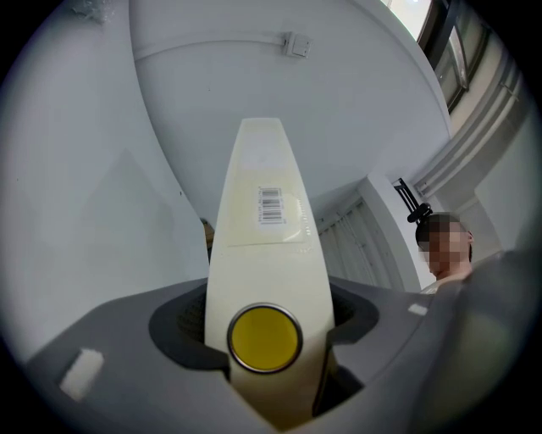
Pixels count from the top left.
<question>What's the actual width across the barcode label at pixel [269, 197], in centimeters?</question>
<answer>2.0</answer>
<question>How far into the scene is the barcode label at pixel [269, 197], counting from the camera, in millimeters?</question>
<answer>109</answer>
